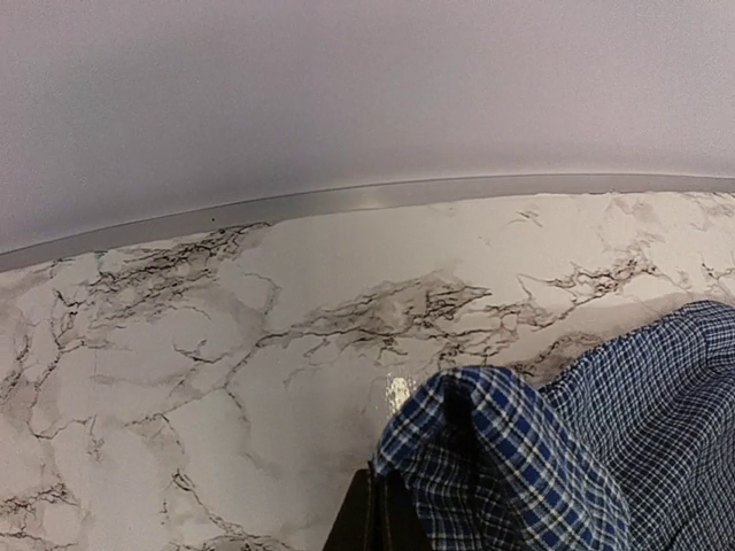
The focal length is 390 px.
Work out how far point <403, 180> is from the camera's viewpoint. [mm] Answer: 253 mm
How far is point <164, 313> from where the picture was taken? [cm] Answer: 20.7 cm
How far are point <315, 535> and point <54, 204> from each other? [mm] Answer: 268 mm
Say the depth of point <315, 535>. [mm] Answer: 164 mm
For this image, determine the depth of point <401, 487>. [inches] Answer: 3.2 in
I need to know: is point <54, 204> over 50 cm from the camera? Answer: No
